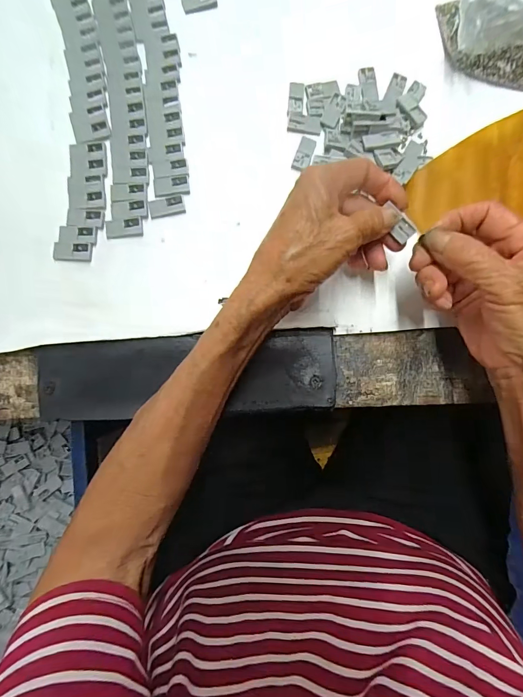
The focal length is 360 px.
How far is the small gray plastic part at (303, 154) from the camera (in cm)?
28.8
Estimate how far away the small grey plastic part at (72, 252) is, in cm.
27.0
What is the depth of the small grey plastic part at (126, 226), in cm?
27.3
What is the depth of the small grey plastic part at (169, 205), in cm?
27.7
